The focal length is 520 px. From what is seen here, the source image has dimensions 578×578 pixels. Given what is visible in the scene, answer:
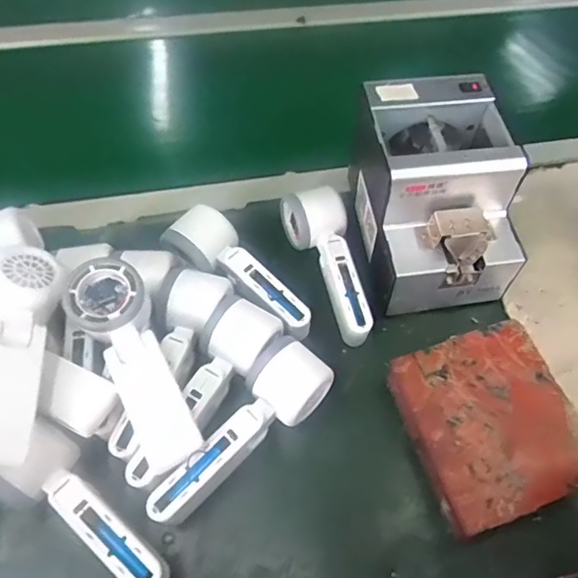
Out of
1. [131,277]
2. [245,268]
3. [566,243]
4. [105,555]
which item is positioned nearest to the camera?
[105,555]

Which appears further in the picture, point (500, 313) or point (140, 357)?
point (500, 313)

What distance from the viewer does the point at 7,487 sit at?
15.66 inches

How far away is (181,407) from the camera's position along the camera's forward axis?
40.6 cm

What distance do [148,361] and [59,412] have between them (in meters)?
0.069

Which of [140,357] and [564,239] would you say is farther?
[564,239]

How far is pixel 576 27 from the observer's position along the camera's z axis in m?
0.838

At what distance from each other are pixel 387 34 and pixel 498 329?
23.91 inches

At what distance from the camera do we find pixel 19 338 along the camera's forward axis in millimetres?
405

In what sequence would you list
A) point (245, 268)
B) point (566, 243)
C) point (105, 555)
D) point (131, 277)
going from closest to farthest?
point (105, 555) → point (131, 277) → point (245, 268) → point (566, 243)

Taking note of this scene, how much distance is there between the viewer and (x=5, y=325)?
40.9cm

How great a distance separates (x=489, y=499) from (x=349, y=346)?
17.3cm

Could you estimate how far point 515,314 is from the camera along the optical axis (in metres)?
0.505

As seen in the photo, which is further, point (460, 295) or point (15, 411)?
point (460, 295)

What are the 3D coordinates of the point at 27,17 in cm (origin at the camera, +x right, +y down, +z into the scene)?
(-50.7, -53.3, 104.8)

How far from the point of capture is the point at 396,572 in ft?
1.310

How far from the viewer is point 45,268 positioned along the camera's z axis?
435 mm

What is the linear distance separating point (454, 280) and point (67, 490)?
340 mm

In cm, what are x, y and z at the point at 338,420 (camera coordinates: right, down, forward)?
(4.4, 11.4, 46.2)

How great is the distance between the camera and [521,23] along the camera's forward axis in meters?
0.803

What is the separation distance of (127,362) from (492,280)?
0.325 metres

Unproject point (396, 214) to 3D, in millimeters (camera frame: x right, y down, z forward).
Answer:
(95, -66, 449)

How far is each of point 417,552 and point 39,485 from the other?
0.923ft
